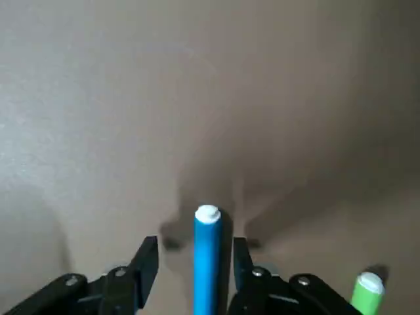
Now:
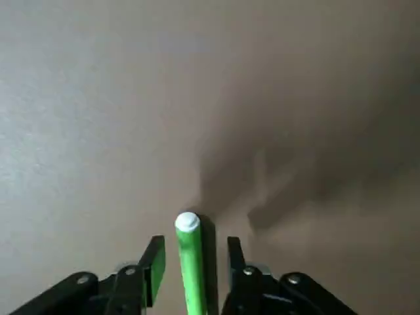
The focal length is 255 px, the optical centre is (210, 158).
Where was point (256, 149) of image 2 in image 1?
out of view
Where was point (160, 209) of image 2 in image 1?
[341, 268]
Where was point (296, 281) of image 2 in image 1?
on the gripper
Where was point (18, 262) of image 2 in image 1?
out of view
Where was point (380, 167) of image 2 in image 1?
out of view
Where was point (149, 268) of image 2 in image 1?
on the gripper
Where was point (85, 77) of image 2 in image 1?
[323, 148]
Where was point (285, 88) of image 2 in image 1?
out of view
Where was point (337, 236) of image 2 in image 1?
out of view
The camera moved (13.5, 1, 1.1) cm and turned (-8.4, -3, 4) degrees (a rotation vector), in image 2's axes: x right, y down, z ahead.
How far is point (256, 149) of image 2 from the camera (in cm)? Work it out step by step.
Match in image 1: out of view, so can't triangulate
Depth: about 14.6 cm
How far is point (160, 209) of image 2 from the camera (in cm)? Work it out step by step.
Match in image 1: (341, 268)
Lens distortion: small
Without the rotation = (341, 268) rotated by (8.4, 3, -4) degrees = (358, 219)
Disparity in x = 358 - 160 = 198 px
Pixels from centre = 358 - 210 = 148 px
Depth = (focal length * move right - pixels from centre * move ahead) / disparity = (255 * 13.5 - 148 * 1.1) / 198 = (3442.5 - 162.8) / 198 = 3279.7 / 198 = 16.6 cm
